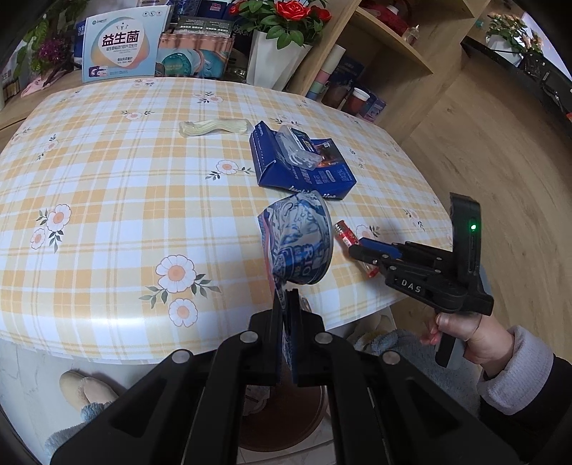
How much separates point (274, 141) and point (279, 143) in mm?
13

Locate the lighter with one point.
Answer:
(344, 231)

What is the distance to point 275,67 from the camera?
1.594 ft

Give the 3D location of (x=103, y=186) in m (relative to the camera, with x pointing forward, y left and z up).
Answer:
(0.196, 0.221, 0.063)

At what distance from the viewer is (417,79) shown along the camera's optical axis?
0.566 meters

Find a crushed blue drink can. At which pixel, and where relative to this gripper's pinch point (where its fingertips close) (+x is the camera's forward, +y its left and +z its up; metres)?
[299,243], offset (-0.036, -0.007, 0.032)

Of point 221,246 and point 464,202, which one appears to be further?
point 221,246

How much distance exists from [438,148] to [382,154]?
14.17 inches

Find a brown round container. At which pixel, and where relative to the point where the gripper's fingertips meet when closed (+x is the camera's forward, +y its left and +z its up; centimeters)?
(282, 422), offset (26.6, 0.4, -41.6)

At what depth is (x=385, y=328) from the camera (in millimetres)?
711

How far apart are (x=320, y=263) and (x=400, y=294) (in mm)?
281

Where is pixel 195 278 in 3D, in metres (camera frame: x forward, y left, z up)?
(0.196, 0.085, -0.038)

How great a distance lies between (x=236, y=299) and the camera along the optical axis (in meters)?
0.202

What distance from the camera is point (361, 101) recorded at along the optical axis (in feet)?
2.153

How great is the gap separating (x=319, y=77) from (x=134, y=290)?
28.17 inches

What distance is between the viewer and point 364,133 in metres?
0.603

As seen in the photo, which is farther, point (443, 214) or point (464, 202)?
point (443, 214)

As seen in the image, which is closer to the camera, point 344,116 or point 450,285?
point 450,285

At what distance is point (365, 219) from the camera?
13.74 inches

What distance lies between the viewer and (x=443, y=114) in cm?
60.6
